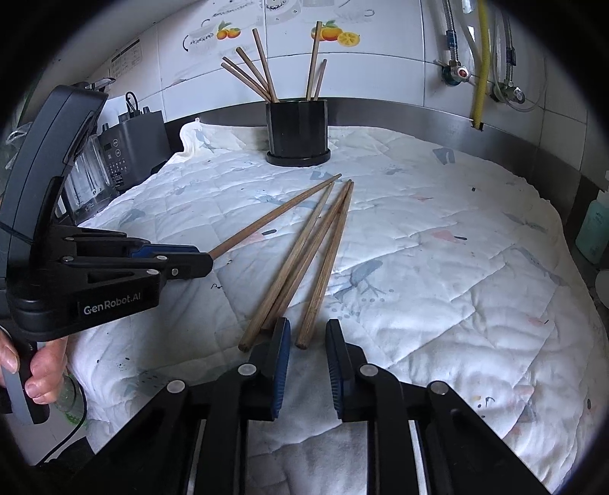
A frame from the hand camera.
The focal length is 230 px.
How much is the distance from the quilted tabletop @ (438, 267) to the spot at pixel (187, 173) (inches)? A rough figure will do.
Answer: They're about 17in apart.
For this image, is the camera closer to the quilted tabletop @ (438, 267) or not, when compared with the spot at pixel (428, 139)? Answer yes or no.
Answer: Yes.
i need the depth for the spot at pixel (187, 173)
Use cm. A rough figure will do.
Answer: The depth is 38cm.
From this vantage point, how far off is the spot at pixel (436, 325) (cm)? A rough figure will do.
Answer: Looks like 12cm.
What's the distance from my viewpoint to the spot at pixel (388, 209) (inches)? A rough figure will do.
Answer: Maybe 9in.
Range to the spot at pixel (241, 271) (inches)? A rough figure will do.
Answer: I'd say 7in.
